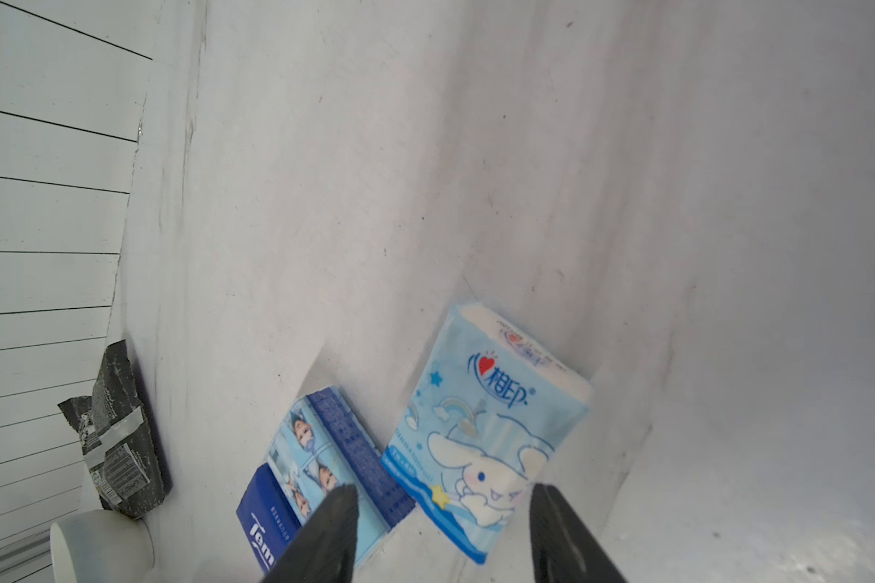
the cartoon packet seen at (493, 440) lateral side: right
